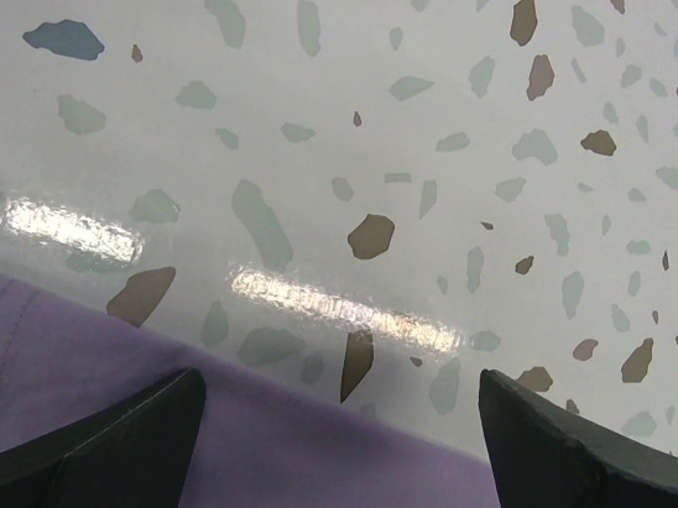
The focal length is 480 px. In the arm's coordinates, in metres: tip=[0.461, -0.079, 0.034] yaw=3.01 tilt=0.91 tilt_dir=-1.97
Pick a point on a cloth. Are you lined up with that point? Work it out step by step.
Cloth: pixel (309, 499)
Spot straight below the gripper: (322, 372)
Offset right in the image ≈ -0.003 m
Offset up in the image ≈ -0.044 m
Image right, in the arm's axes = (cos(yaw), sin(yaw)) = (cos(3.01), sin(3.01)) = (-0.991, 0.131)
Image up, in the arm's axes = (-sin(yaw), cos(yaw)) = (-0.131, -0.991)
Move = offset right * image right + offset up * image up = -0.003 * (-0.991, 0.131) + (-0.044) * (-0.131, -0.991) = (0.009, 0.043) m
Target = tip + move = (0.461, -0.079) + (0.009, 0.043) = (0.470, -0.036) m
Distance to move = sqrt(0.009^2 + 0.043^2) = 0.044 m
Lined up (within 0.02 m)? 0.044 >= 0.02, so no
